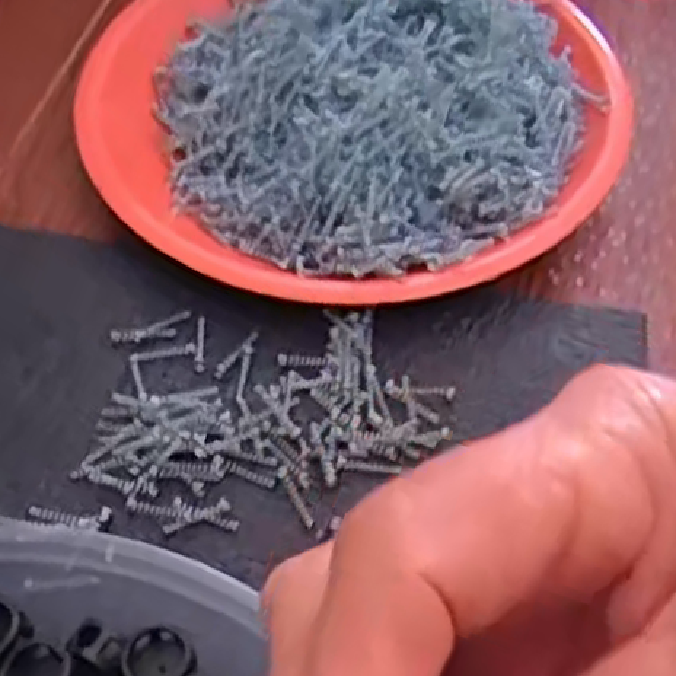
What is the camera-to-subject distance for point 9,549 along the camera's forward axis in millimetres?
247

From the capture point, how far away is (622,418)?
0.140 meters

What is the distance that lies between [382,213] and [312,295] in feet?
0.119

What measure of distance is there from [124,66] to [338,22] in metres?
0.082

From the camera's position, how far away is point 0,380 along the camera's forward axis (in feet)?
1.039

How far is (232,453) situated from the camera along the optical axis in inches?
11.63

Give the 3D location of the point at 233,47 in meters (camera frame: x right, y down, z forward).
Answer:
(-0.039, -0.109, 0.387)

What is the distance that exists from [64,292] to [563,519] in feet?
0.785

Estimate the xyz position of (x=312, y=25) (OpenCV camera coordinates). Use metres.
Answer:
(-0.009, -0.113, 0.371)

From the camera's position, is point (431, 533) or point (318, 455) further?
point (318, 455)

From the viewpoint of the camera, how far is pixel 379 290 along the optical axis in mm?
315

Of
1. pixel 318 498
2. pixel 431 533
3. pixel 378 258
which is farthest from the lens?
pixel 378 258

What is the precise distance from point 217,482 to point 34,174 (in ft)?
0.524

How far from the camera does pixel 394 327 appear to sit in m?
0.323

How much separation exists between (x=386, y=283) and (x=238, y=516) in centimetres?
8.6

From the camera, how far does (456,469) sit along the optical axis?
134 millimetres

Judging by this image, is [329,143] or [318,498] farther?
[329,143]

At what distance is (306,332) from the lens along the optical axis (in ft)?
1.052

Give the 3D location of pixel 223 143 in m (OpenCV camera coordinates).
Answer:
(-0.041, -0.069, 0.365)

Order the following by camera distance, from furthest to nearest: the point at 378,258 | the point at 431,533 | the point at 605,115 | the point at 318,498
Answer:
the point at 605,115 > the point at 378,258 > the point at 318,498 > the point at 431,533

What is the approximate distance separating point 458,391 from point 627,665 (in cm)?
17.6

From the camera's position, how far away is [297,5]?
1.242 feet

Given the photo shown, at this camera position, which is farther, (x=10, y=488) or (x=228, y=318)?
(x=228, y=318)
